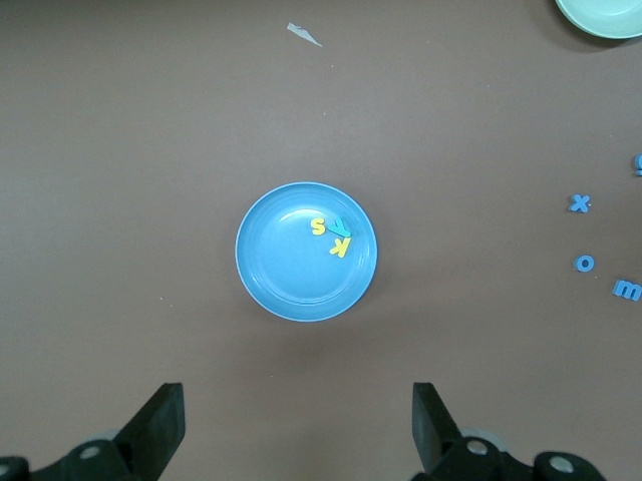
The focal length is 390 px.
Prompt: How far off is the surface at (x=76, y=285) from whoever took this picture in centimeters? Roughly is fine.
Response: about 57 cm

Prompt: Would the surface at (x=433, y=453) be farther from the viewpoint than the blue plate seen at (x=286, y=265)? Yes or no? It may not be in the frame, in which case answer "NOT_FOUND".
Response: no

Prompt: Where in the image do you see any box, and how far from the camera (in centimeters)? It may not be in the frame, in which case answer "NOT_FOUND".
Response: NOT_FOUND

